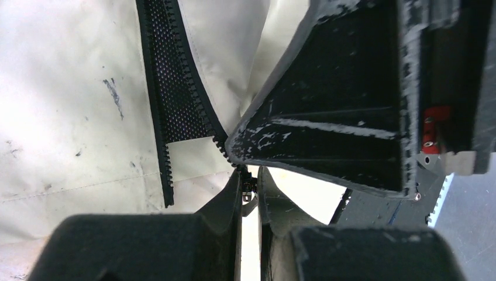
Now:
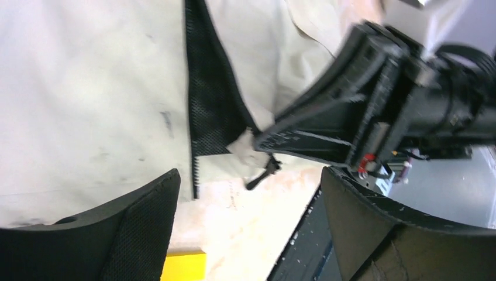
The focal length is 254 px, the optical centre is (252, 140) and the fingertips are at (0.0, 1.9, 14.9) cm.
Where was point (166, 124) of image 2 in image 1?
[112, 98]
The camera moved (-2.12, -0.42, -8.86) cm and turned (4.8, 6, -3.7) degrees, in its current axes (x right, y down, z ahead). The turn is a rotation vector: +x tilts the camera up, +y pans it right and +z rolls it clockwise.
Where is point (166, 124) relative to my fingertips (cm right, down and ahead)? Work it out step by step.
In image 1: (112, 98)
Lens distortion: small
Without the rotation = (112, 98) rotated by (-4.8, -6, 3.7) degrees = (80, 107)
Shift in x = 80 − 166 = -86 px
Pixels from centre = 80 − 252 = -172 px
Depth = (focal length × move right − pixels from centre × move ahead) ÷ shift = (254 × (-2.12) − (-172) × (-8.86)) ÷ (-86) = (-538.48 − 1523.92) ÷ (-86) = -2062.4 ÷ (-86) = 24.0 cm
Right of the camera = (x − centre x) × depth ÷ focal length = (166 − 252) × 24.0 ÷ 254 = -8.1 cm
Down from the camera = (y − centre y) × depth ÷ focal length = (124 − 140) × 24.0 ÷ 254 = -1.5 cm
Offset = (right, down, depth) − fingertips = (-8.1, -1.5, 24.0) − (0.0, 1.9, 14.9) = (-8.1, -3.4, 9.1) cm
Would closing now pinch that exact spot? no
